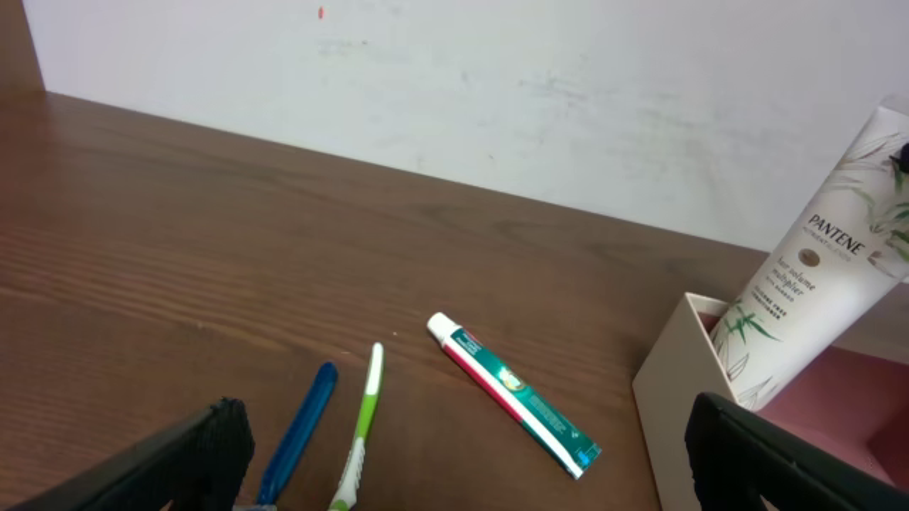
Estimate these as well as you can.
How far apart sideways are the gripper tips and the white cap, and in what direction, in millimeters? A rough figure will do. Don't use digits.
Thirteen millimetres to the left
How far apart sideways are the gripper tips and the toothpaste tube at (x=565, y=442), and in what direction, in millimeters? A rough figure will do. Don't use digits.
Sixty-seven millimetres to the right
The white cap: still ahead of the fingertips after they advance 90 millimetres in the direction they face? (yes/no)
Yes
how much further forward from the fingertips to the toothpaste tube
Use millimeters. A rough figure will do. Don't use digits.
One hundred thirty-six millimetres
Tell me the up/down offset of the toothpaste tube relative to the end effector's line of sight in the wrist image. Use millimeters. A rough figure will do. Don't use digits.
One hundred fifty-seven millimetres down
